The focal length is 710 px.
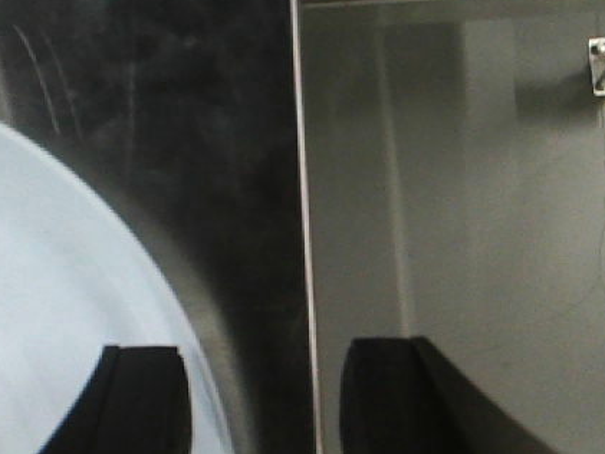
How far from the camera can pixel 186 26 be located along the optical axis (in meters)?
0.162

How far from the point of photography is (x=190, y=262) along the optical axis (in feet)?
0.511

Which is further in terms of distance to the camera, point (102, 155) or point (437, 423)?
point (102, 155)

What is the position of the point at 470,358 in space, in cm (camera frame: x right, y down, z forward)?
(21.8, 17.1, 96.2)

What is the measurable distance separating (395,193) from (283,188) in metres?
0.819

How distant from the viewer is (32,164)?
138 mm

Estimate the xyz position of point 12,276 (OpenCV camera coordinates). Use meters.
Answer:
(-0.064, 0.011, 0.154)

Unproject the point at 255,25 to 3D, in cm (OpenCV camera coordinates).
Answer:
(-1.1, -4.6, 16.2)

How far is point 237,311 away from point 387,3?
0.471 meters

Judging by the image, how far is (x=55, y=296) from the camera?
0.504ft

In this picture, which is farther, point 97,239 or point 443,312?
point 443,312

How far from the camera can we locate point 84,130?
0.160m

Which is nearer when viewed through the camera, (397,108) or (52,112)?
(52,112)

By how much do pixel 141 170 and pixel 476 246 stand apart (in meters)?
0.836

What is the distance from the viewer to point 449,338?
95.7 centimetres

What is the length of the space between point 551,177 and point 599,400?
0.938 ft

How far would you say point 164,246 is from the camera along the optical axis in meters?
0.156

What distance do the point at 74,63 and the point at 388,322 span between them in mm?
843

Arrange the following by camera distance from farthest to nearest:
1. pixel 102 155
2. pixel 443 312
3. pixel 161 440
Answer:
pixel 443 312 → pixel 102 155 → pixel 161 440

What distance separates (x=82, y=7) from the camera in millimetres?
163

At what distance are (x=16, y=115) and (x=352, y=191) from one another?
82.0 centimetres

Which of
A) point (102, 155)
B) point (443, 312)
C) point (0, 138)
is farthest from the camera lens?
point (443, 312)

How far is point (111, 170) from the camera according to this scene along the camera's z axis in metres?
0.158
